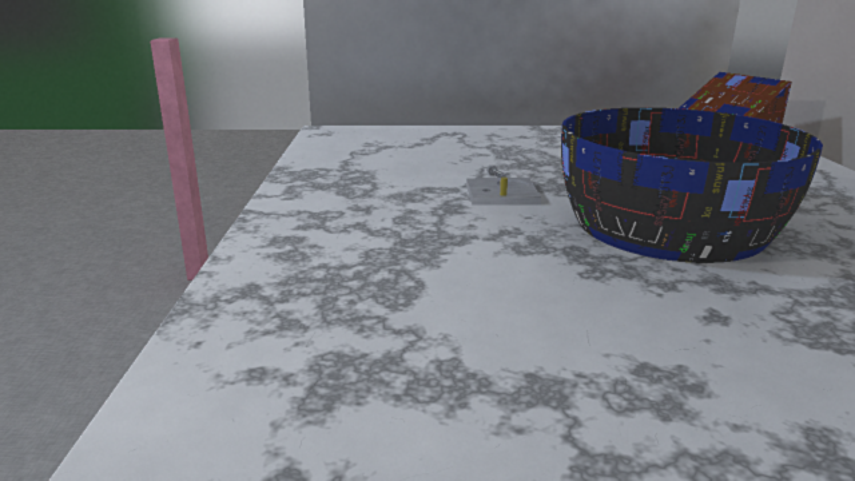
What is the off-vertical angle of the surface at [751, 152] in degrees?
9°
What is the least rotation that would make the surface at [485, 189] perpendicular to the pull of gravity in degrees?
0°
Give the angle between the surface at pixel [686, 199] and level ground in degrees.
82°
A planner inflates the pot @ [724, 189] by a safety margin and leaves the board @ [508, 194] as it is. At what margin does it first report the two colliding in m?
0.036 meters
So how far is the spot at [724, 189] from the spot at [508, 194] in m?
0.244 meters
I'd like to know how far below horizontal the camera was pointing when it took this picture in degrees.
23°
